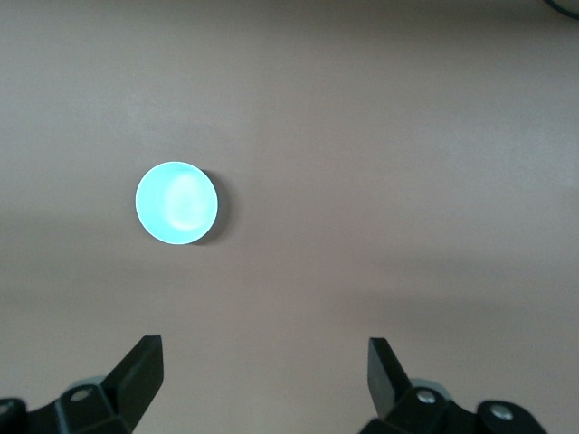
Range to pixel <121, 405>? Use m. 0.114 m
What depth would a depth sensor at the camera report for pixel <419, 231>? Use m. 0.537 m
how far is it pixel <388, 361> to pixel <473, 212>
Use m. 0.477 m
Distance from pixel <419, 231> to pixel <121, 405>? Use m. 0.494 m
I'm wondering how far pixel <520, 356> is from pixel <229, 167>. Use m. 0.548 m
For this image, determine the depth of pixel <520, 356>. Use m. 0.551 m
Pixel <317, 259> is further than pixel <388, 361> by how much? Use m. 0.423 m
